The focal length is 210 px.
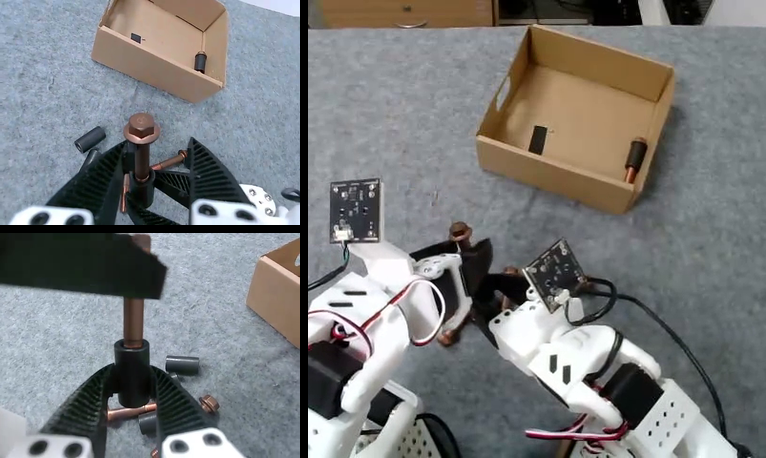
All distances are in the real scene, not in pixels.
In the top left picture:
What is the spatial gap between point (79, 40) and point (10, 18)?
0.101 metres

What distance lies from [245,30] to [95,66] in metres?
0.372

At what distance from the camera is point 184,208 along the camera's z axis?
0.274 meters

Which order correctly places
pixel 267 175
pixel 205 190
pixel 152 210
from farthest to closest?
pixel 267 175 > pixel 152 210 > pixel 205 190

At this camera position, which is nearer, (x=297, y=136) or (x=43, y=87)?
(x=43, y=87)

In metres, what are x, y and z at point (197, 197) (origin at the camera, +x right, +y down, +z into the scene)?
(0.020, 0.033, 0.081)

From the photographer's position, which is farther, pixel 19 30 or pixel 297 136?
pixel 297 136

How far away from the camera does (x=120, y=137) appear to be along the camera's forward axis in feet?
0.934

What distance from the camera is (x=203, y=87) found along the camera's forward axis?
308 mm

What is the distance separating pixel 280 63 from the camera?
500 mm

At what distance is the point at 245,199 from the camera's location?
7.9 cm

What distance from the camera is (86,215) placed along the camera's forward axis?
2.83 inches

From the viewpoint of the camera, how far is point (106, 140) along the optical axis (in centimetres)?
27.8

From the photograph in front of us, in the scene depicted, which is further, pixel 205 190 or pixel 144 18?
pixel 144 18

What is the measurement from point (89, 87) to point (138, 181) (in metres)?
0.193

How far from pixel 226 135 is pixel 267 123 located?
0.115 metres

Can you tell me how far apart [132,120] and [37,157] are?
178mm

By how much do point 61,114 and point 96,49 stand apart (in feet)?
0.315

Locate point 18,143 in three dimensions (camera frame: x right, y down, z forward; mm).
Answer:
(-143, 37, 244)

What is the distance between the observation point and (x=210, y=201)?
0.078 m

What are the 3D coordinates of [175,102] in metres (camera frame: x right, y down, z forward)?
(0.048, -0.012, 0.334)

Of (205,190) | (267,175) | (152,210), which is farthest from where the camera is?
(267,175)

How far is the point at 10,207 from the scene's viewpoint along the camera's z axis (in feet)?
0.712
